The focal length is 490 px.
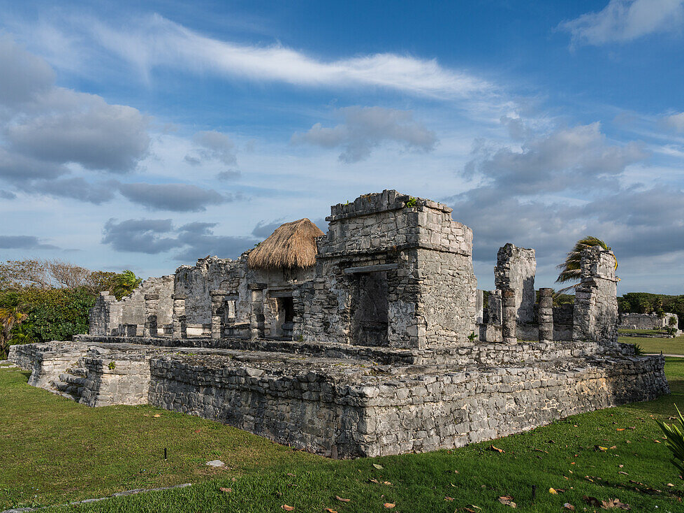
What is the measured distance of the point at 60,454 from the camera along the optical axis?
19.9 ft

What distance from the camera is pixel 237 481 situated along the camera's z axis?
15.4 ft

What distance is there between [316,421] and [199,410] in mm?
2916

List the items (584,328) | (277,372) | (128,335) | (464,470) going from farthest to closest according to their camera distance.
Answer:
(128,335), (584,328), (277,372), (464,470)

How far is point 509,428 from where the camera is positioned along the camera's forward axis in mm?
6798

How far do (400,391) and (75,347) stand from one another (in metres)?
12.4

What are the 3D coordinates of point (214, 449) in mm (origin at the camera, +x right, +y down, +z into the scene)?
(-1573, 2389, 6094)

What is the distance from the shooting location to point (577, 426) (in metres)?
7.32

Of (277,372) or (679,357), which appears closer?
(277,372)

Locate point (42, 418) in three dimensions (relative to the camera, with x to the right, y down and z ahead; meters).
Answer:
(-5.11, 2.76, 8.39)

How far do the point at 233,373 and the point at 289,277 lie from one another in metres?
12.6

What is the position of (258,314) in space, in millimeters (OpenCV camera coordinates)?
(-2605, 1791, 15307)

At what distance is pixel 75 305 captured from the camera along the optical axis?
24189 mm

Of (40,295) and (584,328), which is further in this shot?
(40,295)

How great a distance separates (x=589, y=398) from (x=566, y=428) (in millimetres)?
1839

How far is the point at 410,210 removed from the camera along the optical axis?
11.0 meters

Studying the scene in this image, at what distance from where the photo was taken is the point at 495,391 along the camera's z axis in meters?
6.77

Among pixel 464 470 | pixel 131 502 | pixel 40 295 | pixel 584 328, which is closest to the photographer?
pixel 131 502

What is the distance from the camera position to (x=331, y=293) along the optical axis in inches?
486

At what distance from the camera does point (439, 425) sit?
5959 millimetres

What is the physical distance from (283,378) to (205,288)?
63.1ft

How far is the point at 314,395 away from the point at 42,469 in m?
3.12

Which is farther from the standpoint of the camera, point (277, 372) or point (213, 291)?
point (213, 291)
